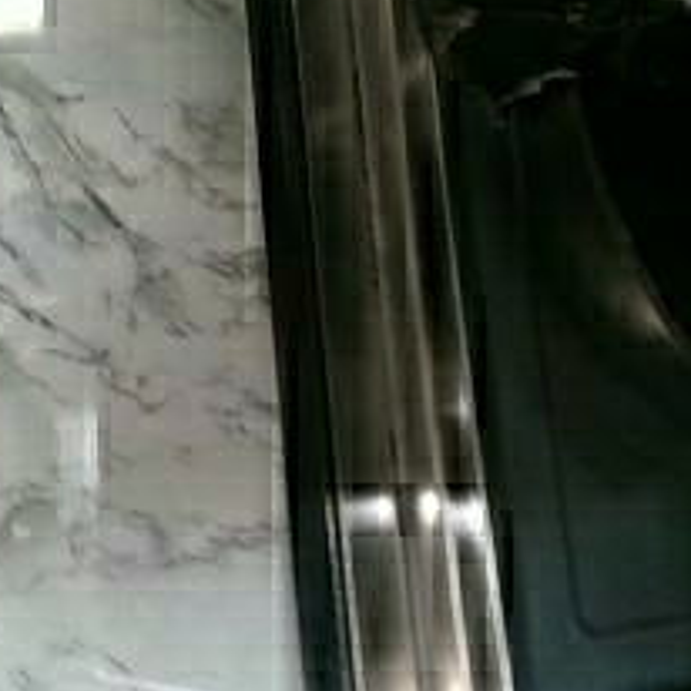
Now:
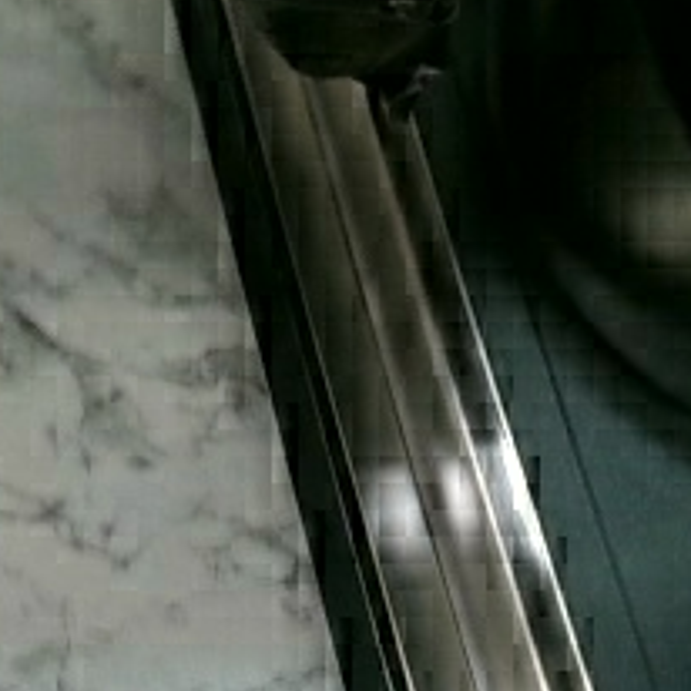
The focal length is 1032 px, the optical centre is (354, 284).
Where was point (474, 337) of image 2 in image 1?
[451, 271]
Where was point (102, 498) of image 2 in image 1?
[140, 354]
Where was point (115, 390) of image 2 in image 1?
[164, 270]
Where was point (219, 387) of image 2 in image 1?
[253, 281]
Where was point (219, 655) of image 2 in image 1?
[216, 496]
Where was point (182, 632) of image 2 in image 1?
[189, 472]
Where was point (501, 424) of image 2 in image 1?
[468, 346]
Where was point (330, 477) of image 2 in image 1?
[316, 367]
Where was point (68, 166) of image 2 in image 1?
[153, 76]
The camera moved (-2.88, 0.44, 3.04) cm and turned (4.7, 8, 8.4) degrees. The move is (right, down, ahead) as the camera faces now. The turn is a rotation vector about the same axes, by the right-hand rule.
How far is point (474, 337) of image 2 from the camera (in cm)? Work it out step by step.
Match in image 1: (451, 271)
Lens distortion: small
Corrected for the turn = (451, 271) rotated by (-4.7, -8, -8.4) degrees = (310, 352)
Disparity in x = 310 − 474 = -164 px
Pixels from centre = 310 − 354 = -44 px
Depth = (focal length × move right − pixels from centre × move ahead) / disparity = (1032 × (-2.88) − (-44) × 3.04) / (-164) = (-2972.16 − (-133.76)) / (-164) = -2838.4 / (-164) = 17.3 cm
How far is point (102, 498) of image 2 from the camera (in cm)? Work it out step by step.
Match in image 1: (140, 354)
Lens distortion: small
Corrected for the turn = (140, 354) rotated by (-4.7, -8, -8.4) degrees = (1, 487)
Disparity in x = 1 − 102 = -101 px
Pixels from centre = 1 − 354 = -353 px
Depth = (focal length × move right − pixels from centre × move ahead) / disparity = (1032 × (-2.88) − (-353) × 3.04) / (-101) = (-2972.16 − (-1073.12)) / (-101) = -1899.04 / (-101) = 18.8 cm
